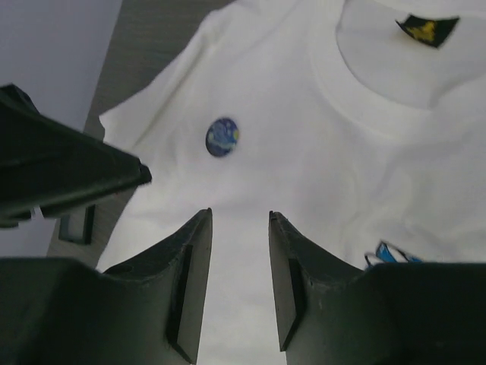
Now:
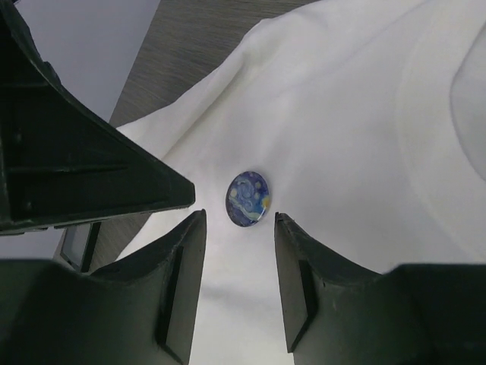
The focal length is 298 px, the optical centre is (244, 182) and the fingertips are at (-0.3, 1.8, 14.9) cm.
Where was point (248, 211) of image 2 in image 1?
[224, 144]
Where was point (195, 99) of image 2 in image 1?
[168, 78]
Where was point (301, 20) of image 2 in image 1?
[239, 7]
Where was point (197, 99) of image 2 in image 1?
[170, 77]
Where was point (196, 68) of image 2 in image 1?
[163, 57]
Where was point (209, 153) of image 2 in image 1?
[187, 114]
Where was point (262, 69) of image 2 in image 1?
[218, 46]
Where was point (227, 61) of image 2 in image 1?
[189, 45]
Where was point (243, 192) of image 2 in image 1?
[218, 132]
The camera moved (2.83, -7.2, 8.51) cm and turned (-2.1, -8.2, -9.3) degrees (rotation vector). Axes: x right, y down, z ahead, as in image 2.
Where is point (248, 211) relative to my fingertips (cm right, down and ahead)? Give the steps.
In image 1: (224, 144)
Lens distortion: small
Without the rotation = (224, 144) rotated by (2.1, 8.2, 9.3) degrees = (274, 133)
Shift in y = 133 - 211 = -78 px
Pixels from centre = 133 - 182 = -49 px
Depth = (focal length * move down - pixels from centre * move ahead) / shift = (298 * (-7.2) - (-49) * 8.51) / (-78) = (-2145.6 - (-416.99)) / (-78) = -1728.61 / (-78) = 22.2 cm
Right of the camera = (x - centre x) * depth / focal length = (248 - 244) * 22.2 / 298 = 0.3 cm
Down from the camera = (y - centre y) * depth / focal length = (211 - 182) * 22.2 / 298 = 2.2 cm
From the fingertips = (right, down, depth) - fingertips = (0.3, 2.2, 22.2) - (-0.3, 1.8, 14.9) = (0.6, 0.4, 7.3) cm
Between the fingers? no
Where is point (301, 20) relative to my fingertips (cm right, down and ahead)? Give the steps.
In image 1: (239, 7)
Lens distortion: small
Without the rotation = (239, 7) rotated by (2.1, 8.2, 9.3) degrees = (313, -6)
Shift in y = -6 - 20 = -26 px
Pixels from centre = -6 - 182 = -188 px
Depth = (focal length * move down - pixels from centre * move ahead) / shift = (298 * (-7.2) - (-188) * 8.51) / (-26) = (-2145.6 - (-1599.88)) / (-26) = -545.72 / (-26) = 21.0 cm
Right of the camera = (x - centre x) * depth / focal length = (301 - 244) * 21.0 / 298 = 4.0 cm
Down from the camera = (y - centre y) * depth / focal length = (20 - 182) * 21.0 / 298 = -11.4 cm
From the fingertips = (right, down, depth) - fingertips = (4.0, -11.4, 21.0) - (-0.3, 1.8, 14.9) = (4.3, -13.2, 6.1) cm
Between the fingers? no
